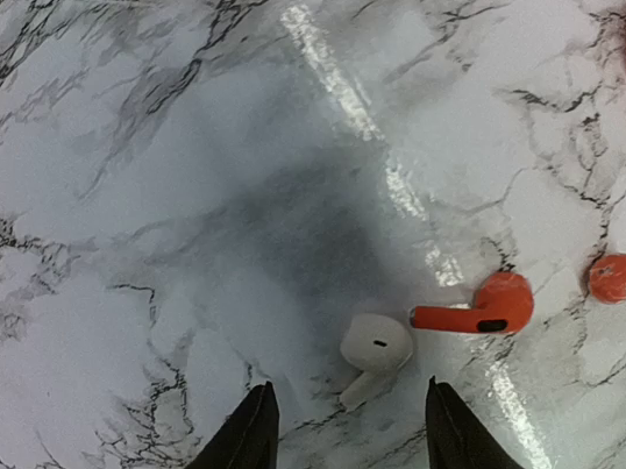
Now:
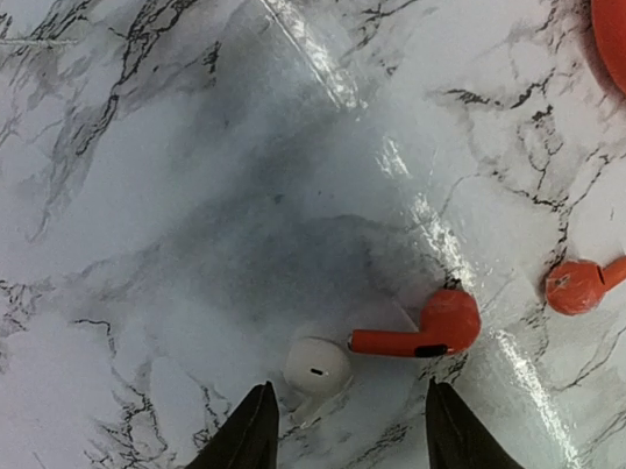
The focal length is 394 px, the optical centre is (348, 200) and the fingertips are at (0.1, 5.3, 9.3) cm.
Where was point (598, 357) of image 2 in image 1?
out of view
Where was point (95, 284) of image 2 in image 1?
[146, 247]
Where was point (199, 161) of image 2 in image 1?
[279, 129]
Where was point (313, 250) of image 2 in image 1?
[382, 226]
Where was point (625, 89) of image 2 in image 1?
out of view
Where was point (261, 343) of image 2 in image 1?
[318, 318]
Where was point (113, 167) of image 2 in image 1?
[186, 127]
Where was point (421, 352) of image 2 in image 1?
[483, 328]
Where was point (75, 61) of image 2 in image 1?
[157, 23]
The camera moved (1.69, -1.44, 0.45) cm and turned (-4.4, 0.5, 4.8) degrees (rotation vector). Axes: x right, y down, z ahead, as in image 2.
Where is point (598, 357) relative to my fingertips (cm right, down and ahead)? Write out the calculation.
In image 1: out of view, so can't triangulate
Depth ~ 10.3 cm
Right of the camera ~ 8.1 cm
Down from the camera ~ 5.1 cm
From the fingertips = (right, down, depth) - fingertips = (8.1, 5.1, 10.3) - (0.1, 5.3, 9.3) = (8.0, -0.2, 1.0) cm
Is that point where the fingertips would close? no
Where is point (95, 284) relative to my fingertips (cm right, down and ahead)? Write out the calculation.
In image 1: (146, 247)
Lens distortion: too large to triangulate
Depth ~ 9.8 cm
Right of the camera ~ -7.5 cm
Down from the camera ~ 2.5 cm
From the fingertips = (right, down, depth) - fingertips = (-7.5, 2.5, 9.8) - (0.1, 5.3, 9.3) = (-7.6, -2.8, 0.5) cm
Is that point where the fingertips would close? no
